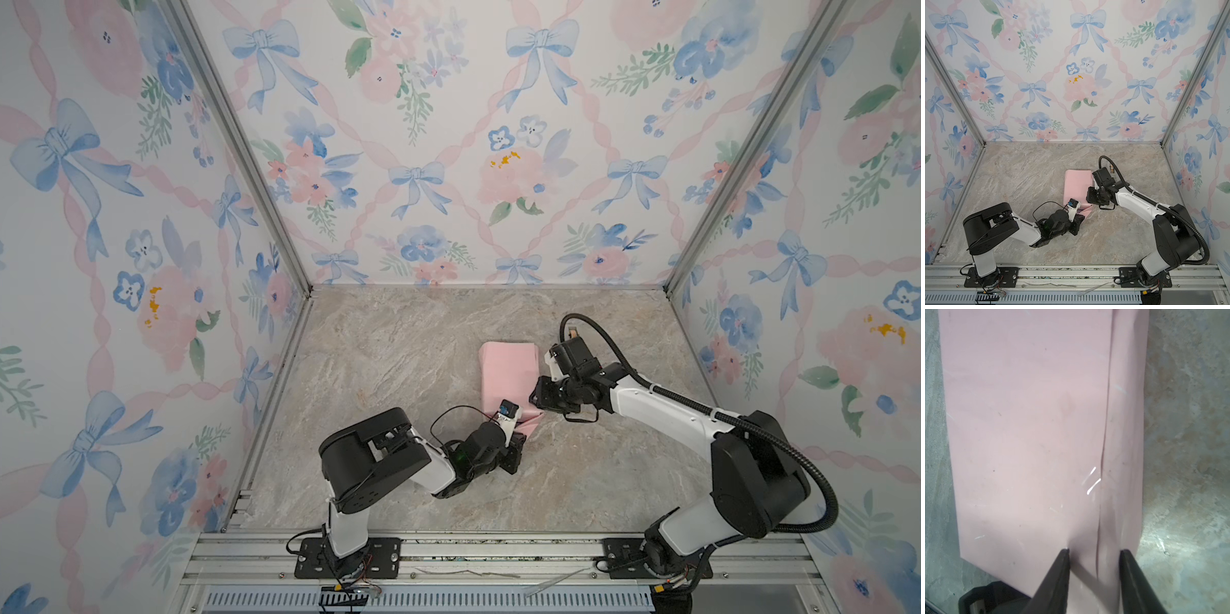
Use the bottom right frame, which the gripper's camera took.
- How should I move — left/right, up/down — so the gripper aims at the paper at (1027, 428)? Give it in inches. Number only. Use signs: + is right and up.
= [-1.5, +2.3]
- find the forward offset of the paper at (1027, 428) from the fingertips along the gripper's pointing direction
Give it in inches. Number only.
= 1.4
